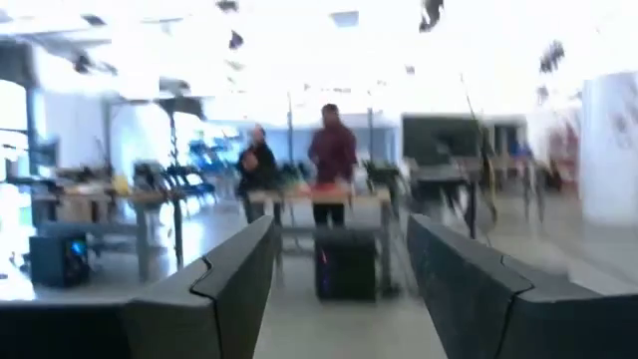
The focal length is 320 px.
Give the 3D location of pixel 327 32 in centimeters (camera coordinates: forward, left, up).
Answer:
(464.1, -15.5, 208.2)

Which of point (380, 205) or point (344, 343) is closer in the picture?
point (344, 343)

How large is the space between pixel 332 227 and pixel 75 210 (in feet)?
8.980

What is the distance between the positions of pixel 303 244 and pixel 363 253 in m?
0.771

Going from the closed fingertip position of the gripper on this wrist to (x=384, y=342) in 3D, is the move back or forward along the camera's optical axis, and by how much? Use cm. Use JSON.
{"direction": "forward", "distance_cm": 193.4}

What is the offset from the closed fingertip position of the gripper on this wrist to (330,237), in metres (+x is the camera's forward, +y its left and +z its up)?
(2.556, -0.102, -0.472)

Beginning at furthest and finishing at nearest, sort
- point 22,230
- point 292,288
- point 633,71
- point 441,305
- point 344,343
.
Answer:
point 633,71 > point 22,230 > point 292,288 > point 344,343 > point 441,305

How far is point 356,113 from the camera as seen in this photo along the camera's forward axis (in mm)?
4802

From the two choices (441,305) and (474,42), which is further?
(474,42)

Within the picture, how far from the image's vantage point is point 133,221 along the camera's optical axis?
3.187 metres

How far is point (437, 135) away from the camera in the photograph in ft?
9.538

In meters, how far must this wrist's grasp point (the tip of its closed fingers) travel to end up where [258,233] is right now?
0.033

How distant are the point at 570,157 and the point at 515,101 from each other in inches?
57.93

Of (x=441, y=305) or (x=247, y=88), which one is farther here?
(x=247, y=88)

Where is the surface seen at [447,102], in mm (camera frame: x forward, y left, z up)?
(4711, -1898, 1100)

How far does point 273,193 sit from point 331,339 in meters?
1.278

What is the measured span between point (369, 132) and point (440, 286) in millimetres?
4837

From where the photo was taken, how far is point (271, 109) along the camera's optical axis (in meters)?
4.910

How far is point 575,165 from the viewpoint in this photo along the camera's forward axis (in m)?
5.127

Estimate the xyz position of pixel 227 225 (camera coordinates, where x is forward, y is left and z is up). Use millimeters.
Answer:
(4921, 1346, -727)

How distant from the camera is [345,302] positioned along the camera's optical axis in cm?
260.0

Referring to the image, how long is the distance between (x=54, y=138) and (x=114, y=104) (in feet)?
2.857

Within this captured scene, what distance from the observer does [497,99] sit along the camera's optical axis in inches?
184.55

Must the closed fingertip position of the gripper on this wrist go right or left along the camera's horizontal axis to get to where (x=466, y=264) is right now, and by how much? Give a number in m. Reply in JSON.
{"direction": "right", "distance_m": 0.023}

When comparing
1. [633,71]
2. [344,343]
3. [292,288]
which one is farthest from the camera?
[633,71]

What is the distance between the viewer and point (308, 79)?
15.670 feet

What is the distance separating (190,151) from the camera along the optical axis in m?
5.059
